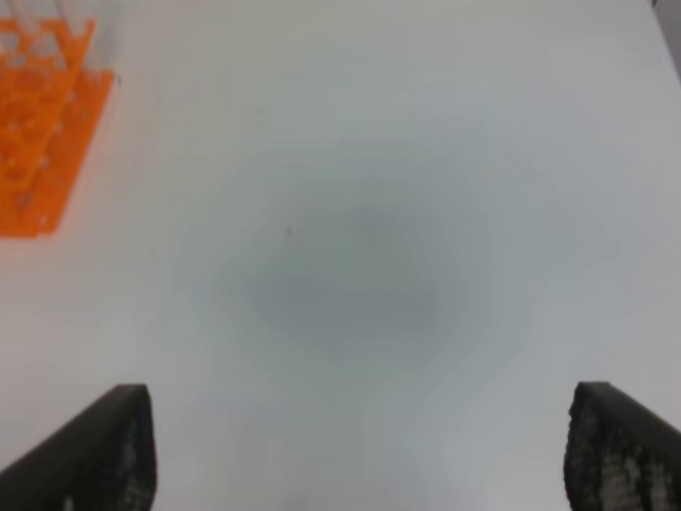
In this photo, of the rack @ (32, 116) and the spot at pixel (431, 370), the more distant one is the rack @ (32, 116).
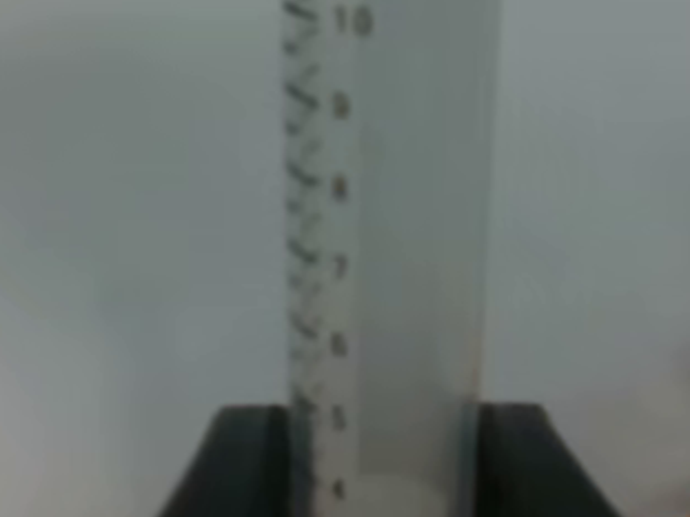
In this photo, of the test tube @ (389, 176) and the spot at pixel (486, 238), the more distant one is the spot at pixel (486, 238).
